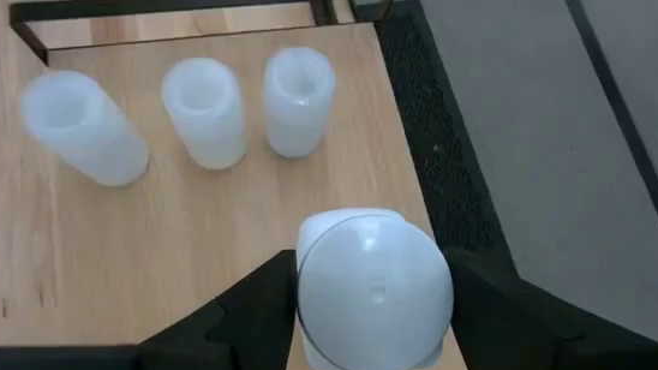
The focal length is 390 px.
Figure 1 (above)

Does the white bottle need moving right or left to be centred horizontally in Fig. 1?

Right.

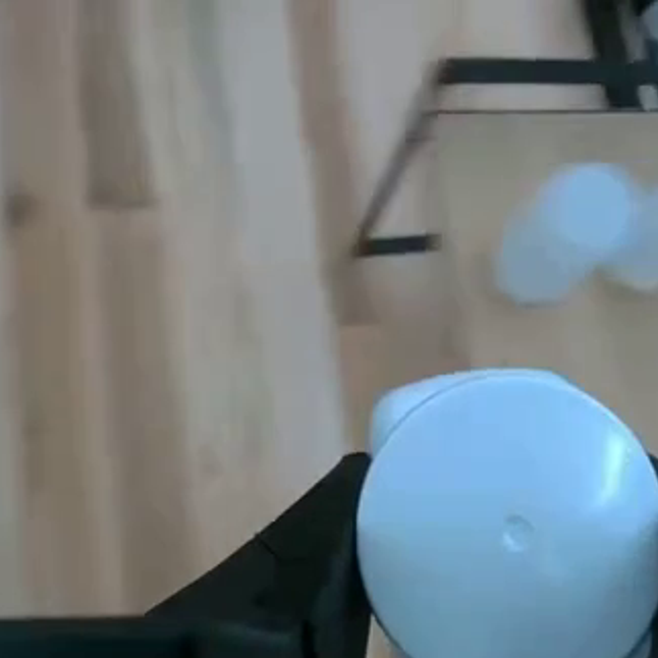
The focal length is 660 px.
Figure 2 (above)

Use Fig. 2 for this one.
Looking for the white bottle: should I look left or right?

Right.

